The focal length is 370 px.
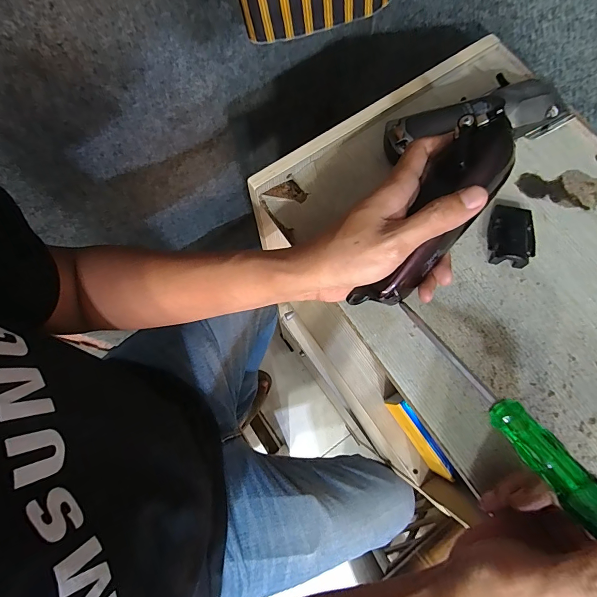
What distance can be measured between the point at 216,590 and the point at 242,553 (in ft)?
0.168

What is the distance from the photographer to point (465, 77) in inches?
14.90

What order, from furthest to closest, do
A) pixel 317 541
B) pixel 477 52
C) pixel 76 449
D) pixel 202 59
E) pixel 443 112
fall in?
pixel 317 541 → pixel 202 59 → pixel 477 52 → pixel 443 112 → pixel 76 449

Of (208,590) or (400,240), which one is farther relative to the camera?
(208,590)

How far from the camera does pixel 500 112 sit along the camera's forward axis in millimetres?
259

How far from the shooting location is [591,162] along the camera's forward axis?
13.88 inches

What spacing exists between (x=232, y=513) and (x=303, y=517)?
0.362ft

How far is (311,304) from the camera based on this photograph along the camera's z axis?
0.603m

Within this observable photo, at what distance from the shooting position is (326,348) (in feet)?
1.936

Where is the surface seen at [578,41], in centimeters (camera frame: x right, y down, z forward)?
(26.9, -24.7, 35.7)

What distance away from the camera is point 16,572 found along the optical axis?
18.2 cm

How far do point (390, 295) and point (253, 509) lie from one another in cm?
42.9

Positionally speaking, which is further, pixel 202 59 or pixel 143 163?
pixel 143 163

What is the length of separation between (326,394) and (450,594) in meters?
0.943

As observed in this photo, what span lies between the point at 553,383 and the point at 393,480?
455 millimetres

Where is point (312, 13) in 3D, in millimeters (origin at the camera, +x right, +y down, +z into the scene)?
(12, -247, 322)

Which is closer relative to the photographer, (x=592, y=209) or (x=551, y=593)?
(x=551, y=593)

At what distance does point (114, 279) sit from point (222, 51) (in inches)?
13.96

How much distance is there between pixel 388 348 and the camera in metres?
0.312

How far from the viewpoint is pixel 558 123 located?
34.3cm

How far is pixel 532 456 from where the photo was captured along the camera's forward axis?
0.220 m

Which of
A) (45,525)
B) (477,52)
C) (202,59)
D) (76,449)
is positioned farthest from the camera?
(202,59)

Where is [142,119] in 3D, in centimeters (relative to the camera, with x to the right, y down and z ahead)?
(-21.4, -24.6, 50.9)
